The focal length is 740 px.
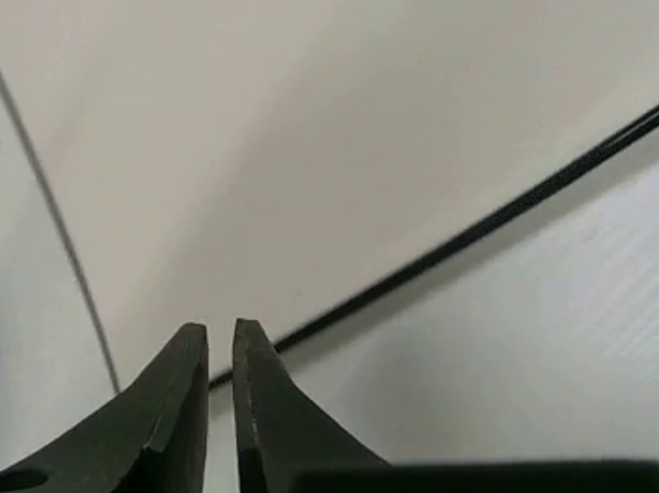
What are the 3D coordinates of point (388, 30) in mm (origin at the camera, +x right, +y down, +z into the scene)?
(15, -58, 201)

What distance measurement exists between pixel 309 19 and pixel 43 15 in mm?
116

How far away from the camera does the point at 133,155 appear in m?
0.244

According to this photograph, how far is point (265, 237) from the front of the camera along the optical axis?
0.220m

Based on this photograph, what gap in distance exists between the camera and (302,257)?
21.4cm

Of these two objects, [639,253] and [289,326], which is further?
[289,326]

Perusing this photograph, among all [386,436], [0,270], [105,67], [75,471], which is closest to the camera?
[75,471]

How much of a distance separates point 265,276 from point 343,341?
0.031m

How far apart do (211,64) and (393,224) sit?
0.260 ft

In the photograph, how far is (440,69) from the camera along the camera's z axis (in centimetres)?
19.4

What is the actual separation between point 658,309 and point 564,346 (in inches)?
0.87

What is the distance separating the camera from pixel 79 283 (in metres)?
0.258

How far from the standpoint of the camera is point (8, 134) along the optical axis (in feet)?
0.901

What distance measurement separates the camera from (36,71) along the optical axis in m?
0.267

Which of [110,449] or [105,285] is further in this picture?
[105,285]

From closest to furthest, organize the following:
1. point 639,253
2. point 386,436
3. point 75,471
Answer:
1. point 75,471
2. point 639,253
3. point 386,436

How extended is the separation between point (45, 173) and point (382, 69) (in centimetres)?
13.7

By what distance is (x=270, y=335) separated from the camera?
0.220 metres

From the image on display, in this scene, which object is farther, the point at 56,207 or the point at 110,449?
the point at 56,207

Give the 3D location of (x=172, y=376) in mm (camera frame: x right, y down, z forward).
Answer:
(-23, 19, 107)

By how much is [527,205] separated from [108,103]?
0.146 meters

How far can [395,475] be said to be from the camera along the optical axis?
3.4cm

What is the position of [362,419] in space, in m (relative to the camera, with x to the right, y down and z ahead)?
(0.009, 0.048, 0.207)
